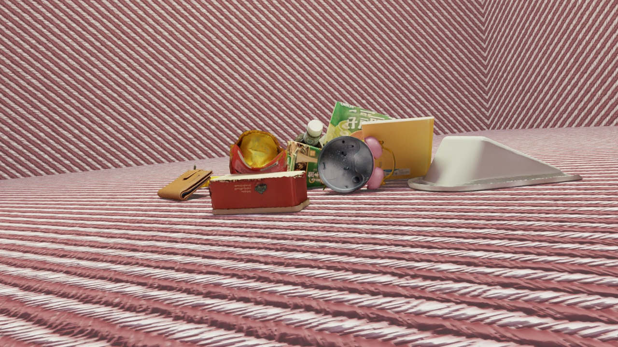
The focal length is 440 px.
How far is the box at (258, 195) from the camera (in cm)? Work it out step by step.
Edges: (209, 195), (306, 190)
Real span ≈ 17.6 cm
Span in the image = √((306 − 209)² + (195 − 190)²) = 97 px
Distance from the camera = focal length × real span / span in the image = 440 × 17.6 / 97 = 79.8 cm
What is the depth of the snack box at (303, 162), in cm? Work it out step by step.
Edges: (307, 144), (308, 187)
Real span ≈ 10.1 cm
Span in the image = √((308 − 307)² + (187 − 144)²) = 43 px
Distance from the camera = focal length × real span / span in the image = 440 × 10.1 / 43 = 103.3 cm
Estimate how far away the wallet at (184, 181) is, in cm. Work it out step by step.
Edges: (166, 198), (207, 170)
Real span ≈ 12.3 cm
Span in the image = √((207 − 166)² + (198 − 170)²) = 50 px
Distance from the camera = focal length × real span / span in the image = 440 × 12.3 / 50 = 108.2 cm
